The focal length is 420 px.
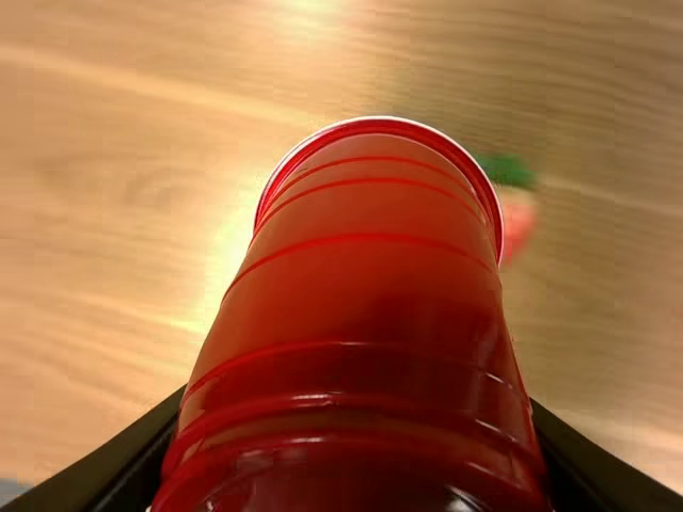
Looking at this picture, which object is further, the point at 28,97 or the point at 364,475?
the point at 28,97

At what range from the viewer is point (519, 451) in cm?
6.3

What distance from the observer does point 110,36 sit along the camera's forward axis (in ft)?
0.881

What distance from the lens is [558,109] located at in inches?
10.39

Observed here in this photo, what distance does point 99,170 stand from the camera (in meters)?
0.289

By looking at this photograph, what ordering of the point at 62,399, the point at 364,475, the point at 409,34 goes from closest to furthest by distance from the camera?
the point at 364,475 < the point at 409,34 < the point at 62,399

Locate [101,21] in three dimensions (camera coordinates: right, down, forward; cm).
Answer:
(-15.7, -15.0, 26.6)

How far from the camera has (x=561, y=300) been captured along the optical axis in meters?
0.292

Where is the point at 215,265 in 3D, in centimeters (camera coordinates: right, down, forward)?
(-9.3, 0.8, 30.0)

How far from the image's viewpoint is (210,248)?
11.70 inches

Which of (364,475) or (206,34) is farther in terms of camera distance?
(206,34)

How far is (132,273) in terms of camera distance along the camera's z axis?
0.999 feet

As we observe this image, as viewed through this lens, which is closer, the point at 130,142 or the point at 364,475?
the point at 364,475

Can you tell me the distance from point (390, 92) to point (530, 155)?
0.330ft

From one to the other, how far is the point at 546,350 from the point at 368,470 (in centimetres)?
28.8

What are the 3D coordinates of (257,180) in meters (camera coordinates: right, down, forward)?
(-0.060, -0.050, 0.285)

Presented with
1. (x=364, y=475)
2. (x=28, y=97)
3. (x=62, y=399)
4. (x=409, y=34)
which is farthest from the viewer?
(x=62, y=399)

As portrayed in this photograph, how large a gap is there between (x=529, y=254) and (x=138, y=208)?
0.903 ft

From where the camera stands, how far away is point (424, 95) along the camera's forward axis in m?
0.266

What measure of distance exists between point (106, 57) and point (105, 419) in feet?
0.897

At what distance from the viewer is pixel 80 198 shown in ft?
0.965

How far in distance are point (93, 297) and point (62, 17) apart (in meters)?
0.190

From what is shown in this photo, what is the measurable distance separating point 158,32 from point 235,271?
0.539ft
